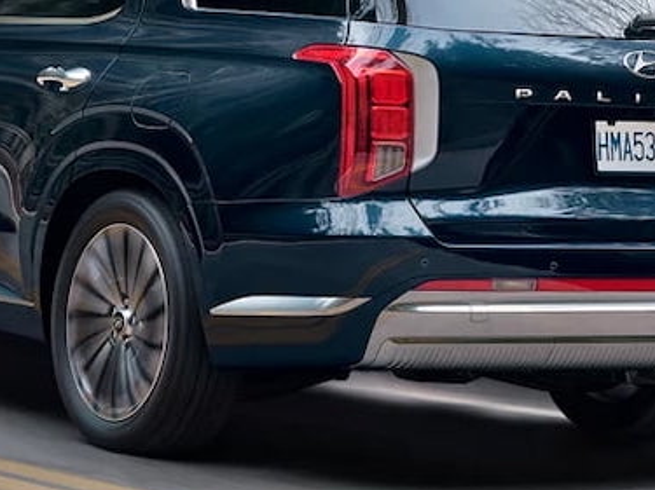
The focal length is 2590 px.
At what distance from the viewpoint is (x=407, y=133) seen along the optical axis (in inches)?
290

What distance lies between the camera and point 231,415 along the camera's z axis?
882cm

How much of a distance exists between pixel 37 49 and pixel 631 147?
208 centimetres

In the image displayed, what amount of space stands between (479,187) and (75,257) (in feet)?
4.98

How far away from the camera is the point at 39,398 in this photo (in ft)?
30.8

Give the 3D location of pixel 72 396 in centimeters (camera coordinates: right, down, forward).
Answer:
(-82, 49, 834)

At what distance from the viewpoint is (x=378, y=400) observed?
32.1ft

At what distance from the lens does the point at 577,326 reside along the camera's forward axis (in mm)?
7518

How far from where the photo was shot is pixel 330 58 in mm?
7405

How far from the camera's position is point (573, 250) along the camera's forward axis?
24.6 feet

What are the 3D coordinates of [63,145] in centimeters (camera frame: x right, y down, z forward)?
(-84, -32, 825)

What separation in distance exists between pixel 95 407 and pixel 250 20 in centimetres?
138

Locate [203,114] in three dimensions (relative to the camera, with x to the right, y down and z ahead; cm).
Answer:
(-37, -39, 773)

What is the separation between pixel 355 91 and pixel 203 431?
1266mm

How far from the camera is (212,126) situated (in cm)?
768

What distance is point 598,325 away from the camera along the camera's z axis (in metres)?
7.55

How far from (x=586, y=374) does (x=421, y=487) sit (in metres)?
0.62

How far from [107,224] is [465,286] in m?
1.34
